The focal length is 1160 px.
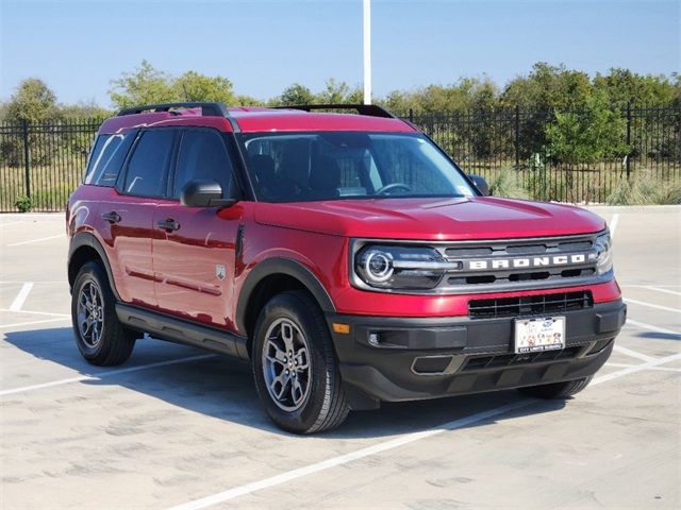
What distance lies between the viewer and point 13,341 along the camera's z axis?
34.7 ft

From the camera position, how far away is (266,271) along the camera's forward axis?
6.91 meters

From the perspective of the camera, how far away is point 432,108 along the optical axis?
57125 millimetres

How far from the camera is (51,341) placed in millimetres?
10523

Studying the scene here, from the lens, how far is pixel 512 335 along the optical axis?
6.38 meters

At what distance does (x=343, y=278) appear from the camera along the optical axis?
639 cm

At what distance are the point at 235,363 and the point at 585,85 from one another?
43.9 metres

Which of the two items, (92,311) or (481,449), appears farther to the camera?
(92,311)

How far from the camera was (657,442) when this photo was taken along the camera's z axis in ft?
21.3

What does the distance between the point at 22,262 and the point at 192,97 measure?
1523 inches

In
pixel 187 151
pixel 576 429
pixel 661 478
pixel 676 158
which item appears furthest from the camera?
pixel 676 158

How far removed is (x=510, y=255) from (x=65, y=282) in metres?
9.87

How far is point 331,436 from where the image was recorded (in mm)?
6785

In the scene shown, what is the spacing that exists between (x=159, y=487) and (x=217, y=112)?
120 inches

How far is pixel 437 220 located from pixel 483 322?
641mm

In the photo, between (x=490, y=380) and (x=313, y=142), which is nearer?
(x=490, y=380)

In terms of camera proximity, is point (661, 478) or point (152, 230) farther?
point (152, 230)

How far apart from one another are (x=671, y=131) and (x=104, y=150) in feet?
128

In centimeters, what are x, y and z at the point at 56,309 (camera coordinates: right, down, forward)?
(-310, 60, 1264)

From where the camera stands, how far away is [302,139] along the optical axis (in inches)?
306

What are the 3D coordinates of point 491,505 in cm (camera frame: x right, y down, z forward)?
(70, 117, 538)

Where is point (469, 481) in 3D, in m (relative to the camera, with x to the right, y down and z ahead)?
(0.65, 1.13, 5.77)

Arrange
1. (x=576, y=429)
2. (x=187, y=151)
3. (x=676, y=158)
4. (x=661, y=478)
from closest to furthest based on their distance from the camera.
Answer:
(x=661, y=478), (x=576, y=429), (x=187, y=151), (x=676, y=158)
